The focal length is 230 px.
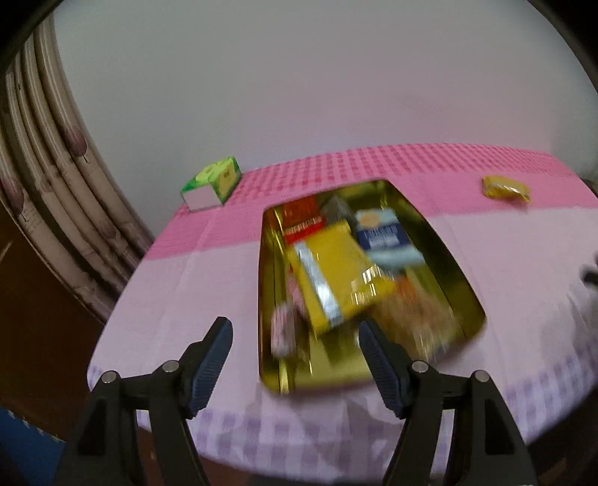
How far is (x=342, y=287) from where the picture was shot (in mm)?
180

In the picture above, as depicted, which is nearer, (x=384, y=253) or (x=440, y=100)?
(x=384, y=253)

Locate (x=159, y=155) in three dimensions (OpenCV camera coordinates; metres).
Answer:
(-0.408, -0.310, 0.561)

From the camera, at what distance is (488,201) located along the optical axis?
0.262 m

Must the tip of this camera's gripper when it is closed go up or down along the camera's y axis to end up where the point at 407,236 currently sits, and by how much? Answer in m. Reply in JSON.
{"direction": "up", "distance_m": 0.056}

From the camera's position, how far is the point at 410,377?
67mm

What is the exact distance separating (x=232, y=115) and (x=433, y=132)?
495mm

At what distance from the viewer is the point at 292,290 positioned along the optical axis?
21.4 cm

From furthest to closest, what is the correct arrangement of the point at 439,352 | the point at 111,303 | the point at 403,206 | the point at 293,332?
the point at 111,303
the point at 403,206
the point at 293,332
the point at 439,352

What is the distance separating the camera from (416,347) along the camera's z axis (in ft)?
0.414

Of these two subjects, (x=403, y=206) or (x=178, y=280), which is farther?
(x=178, y=280)

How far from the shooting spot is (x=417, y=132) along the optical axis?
1.439 feet

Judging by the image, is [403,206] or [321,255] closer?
[321,255]

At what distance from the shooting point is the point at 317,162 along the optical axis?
19.58 inches

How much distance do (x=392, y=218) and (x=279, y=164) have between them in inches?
14.97

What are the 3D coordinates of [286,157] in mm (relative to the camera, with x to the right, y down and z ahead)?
(-21, -253, 546)

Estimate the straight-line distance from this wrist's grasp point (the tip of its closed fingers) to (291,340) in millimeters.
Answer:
59

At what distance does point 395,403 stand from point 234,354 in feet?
0.628

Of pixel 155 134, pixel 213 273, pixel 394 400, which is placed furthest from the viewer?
pixel 155 134

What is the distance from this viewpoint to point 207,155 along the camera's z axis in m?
0.557

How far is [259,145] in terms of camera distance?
0.528m

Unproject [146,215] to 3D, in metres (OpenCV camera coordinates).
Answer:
(-0.573, -0.163, 0.747)

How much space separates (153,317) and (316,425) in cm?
27.0

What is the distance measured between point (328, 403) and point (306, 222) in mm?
237

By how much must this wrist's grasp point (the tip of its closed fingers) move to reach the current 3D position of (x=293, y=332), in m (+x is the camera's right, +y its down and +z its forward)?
(0.000, 0.027, 0.054)

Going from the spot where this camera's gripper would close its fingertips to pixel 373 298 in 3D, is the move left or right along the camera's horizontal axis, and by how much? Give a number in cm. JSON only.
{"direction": "right", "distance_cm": 6.0}

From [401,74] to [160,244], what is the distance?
65.2cm
